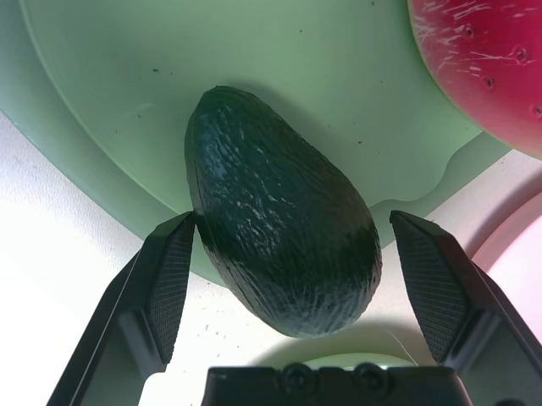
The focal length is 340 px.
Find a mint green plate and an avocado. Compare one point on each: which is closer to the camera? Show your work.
Mint green plate: at (104, 78), depth: about 12.2 cm
Avocado: at (286, 227), depth: about 9.9 cm
Comparison: 9.9 < 12.2
Answer: avocado
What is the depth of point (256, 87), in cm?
13.3
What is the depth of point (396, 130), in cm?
15.2
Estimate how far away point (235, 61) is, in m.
0.128
